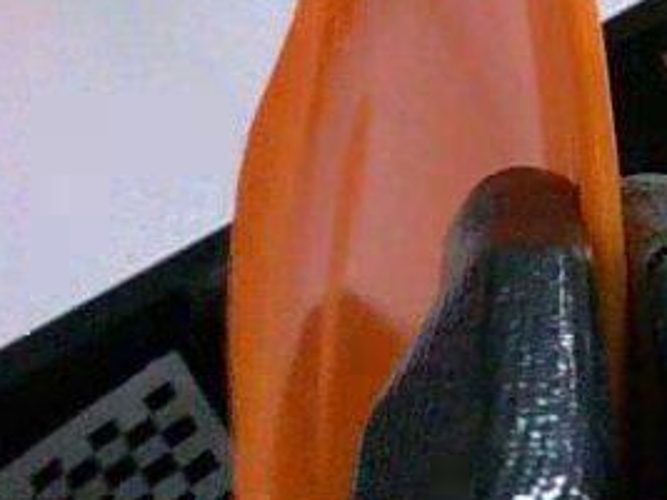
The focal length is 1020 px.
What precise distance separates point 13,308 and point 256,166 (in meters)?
0.172

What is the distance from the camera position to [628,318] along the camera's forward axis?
0.251 ft

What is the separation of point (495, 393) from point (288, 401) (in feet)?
0.607

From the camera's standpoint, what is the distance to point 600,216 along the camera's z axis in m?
0.078

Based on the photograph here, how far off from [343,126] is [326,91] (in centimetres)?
1.2

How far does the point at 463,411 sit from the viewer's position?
6.3 cm

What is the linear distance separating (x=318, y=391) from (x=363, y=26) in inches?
3.26

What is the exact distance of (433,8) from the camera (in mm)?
159

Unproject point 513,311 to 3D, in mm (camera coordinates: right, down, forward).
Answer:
(12, 4, 68)

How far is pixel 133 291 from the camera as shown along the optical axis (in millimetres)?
392

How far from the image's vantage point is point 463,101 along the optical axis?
0.149 meters

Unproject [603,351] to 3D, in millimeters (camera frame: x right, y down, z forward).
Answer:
(18, 7, 68)

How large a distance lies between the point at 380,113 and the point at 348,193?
27 mm

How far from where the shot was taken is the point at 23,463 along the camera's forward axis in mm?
1061

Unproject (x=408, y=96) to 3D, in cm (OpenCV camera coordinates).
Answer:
(1.3, -2.7, 17.7)

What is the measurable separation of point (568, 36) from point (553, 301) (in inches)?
0.98

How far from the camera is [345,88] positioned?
0.214 meters

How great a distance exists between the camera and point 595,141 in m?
0.079
